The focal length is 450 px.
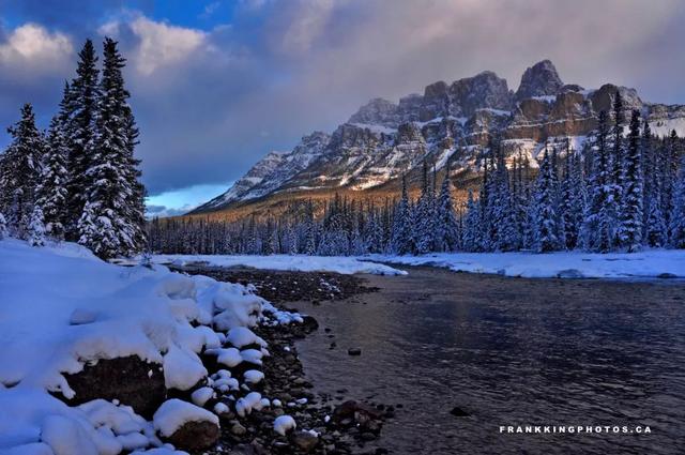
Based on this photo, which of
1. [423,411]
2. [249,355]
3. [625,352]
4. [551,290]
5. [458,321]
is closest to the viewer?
[423,411]

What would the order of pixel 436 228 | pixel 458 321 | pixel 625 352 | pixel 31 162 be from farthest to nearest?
1. pixel 436 228
2. pixel 31 162
3. pixel 458 321
4. pixel 625 352

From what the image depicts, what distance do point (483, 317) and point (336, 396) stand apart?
11.5 m

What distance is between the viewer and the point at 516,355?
1287cm

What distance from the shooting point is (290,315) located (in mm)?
17719

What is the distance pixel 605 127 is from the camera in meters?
51.1

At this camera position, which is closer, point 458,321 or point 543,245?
point 458,321

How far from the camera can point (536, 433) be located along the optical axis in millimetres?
7848

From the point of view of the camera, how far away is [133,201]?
32.3 metres

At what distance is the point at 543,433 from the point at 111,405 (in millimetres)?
7118

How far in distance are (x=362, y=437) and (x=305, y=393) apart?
2411 millimetres

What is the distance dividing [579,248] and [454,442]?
52.5 m

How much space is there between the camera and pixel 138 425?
648 cm

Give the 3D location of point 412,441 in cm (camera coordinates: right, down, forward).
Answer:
(119, 362, 752)

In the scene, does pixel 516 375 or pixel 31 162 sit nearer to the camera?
pixel 516 375

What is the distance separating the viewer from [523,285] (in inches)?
1288

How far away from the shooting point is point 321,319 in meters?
19.5

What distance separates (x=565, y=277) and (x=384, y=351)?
30071mm

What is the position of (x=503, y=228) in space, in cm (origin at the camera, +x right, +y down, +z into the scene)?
(2244, 15, 6200)

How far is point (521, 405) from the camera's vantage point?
9.10 m

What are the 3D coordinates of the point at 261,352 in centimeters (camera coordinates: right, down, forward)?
(-211, 326, 1160)

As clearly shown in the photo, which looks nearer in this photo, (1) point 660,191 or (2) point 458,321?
(2) point 458,321

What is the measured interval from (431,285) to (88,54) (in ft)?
102
